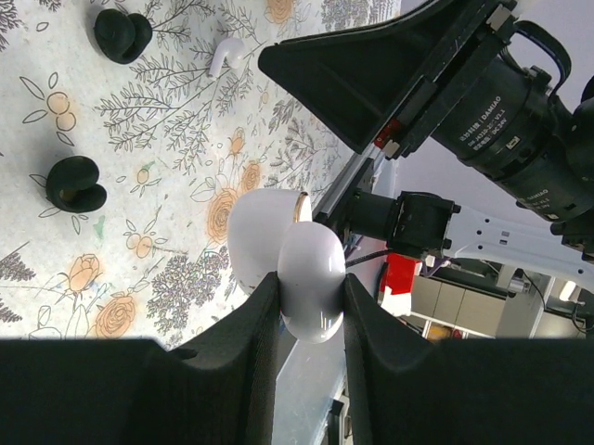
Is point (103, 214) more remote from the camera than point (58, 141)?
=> Yes
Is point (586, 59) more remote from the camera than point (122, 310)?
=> Yes
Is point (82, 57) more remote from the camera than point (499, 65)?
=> No
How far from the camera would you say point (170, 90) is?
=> The camera is 22.5 cm from point (170, 90).
